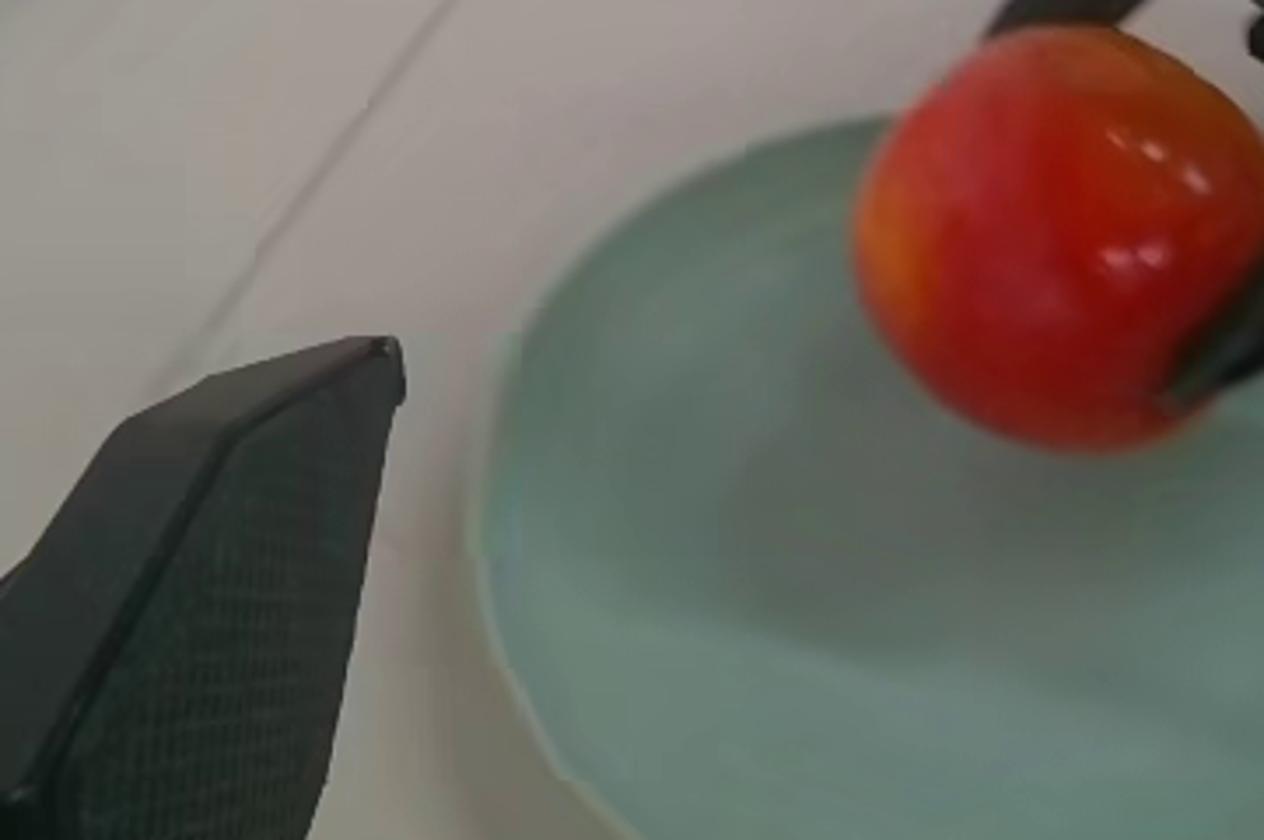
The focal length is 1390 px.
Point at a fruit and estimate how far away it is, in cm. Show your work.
Position in the image: (1076, 197)
Opposite edges: (967, 414), (1148, 46)
Apparent size = √((1148 − 967)² + (414 − 46)²) = 410 px
True size ≈ 6.6 cm
Distance from the camera = focal length × true size ÷ apparent size = 1390 × 6.6 ÷ 410 = 22.4 cm
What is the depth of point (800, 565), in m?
0.251
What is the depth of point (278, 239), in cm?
32.2
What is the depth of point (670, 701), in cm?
23.0
